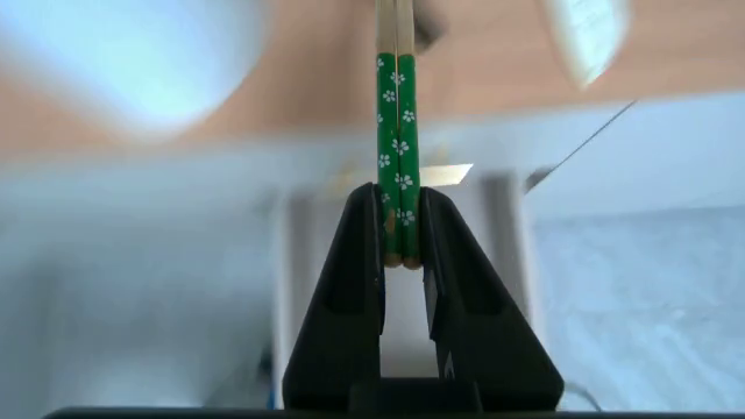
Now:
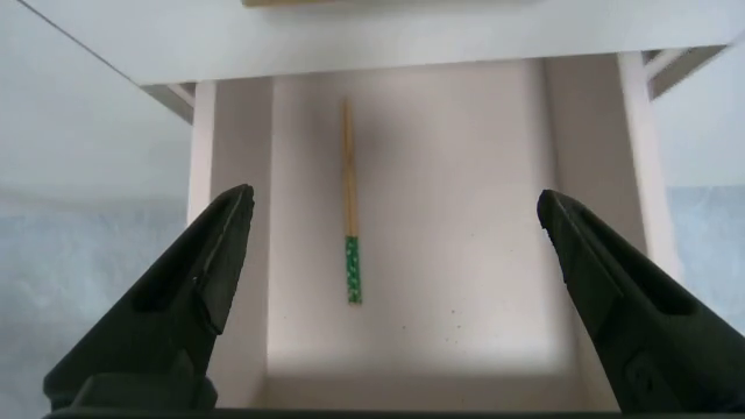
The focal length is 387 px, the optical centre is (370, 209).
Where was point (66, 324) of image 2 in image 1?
[150, 334]
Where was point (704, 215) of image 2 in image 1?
[633, 239]
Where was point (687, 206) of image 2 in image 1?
[620, 232]
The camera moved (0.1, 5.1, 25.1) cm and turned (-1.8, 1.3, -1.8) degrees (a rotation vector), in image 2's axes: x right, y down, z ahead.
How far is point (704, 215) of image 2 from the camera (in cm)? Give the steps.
In image 1: (633, 239)
Lens distortion: small
Without the rotation = (633, 239) rotated by (1.8, -1.3, 1.8) degrees = (619, 234)
Shift in x = 619 - 704 = -85 px
Pixels from centre = 619 - 370 = 249 px
Depth = (focal length × move right - pixels from centre × move ahead) / shift = (387 × 0.1 - 249 × 25.1) / (-85) = (38.7 - 6249.9) / (-85) = -6211.2 / (-85) = 73.1 cm
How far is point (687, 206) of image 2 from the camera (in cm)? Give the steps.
In image 1: (620, 232)
Lens distortion: small
Without the rotation = (620, 232) rotated by (1.8, -1.3, 1.8) degrees = (607, 227)
Shift in x = 607 - 687 = -80 px
Pixels from centre = 607 - 370 = 237 px
Depth = (focal length × move right - pixels from centre × move ahead) / shift = (387 × 0.1 - 237 × 25.1) / (-80) = (38.7 - 5948.7) / (-80) = -5910 / (-80) = 73.9 cm
